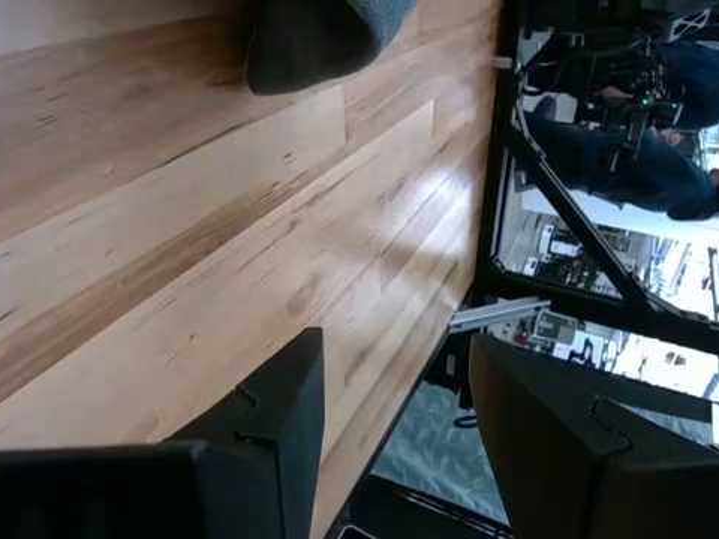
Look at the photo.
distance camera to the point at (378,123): 0.319 m
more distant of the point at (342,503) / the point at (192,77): the point at (342,503)
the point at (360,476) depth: 0.468 m
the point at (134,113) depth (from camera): 0.159 m
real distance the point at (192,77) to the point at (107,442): 0.139 m
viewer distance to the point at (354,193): 0.312 m
